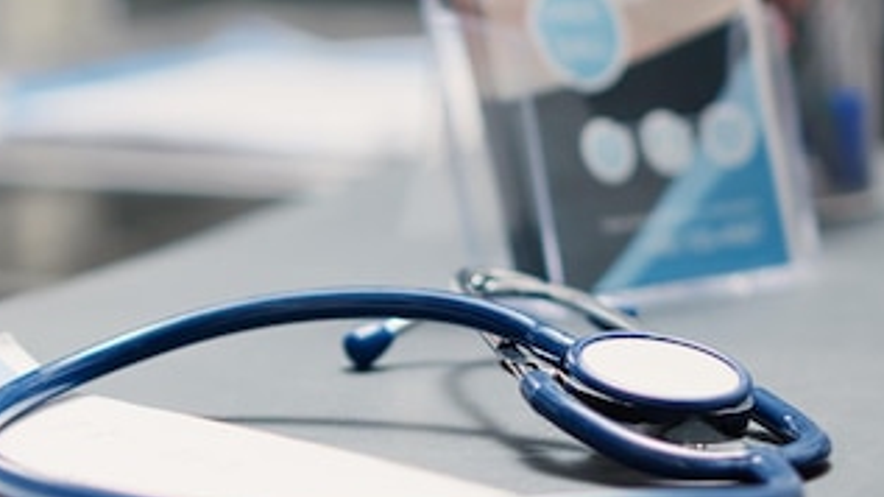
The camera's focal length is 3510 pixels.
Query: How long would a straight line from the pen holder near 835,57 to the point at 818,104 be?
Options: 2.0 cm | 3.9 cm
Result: 2.0 cm
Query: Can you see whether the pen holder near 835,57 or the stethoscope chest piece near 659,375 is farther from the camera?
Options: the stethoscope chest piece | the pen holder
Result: the pen holder
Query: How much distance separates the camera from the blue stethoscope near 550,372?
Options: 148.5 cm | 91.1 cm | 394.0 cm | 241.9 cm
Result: 91.1 cm
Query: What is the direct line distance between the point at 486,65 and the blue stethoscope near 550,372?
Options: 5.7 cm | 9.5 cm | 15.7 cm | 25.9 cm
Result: 25.9 cm
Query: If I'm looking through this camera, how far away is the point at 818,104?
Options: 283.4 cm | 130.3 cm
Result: 130.3 cm
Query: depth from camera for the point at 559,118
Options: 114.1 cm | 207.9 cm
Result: 114.1 cm
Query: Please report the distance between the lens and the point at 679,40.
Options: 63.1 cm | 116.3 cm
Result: 116.3 cm
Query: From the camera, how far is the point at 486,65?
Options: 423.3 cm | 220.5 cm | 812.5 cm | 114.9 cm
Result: 114.9 cm
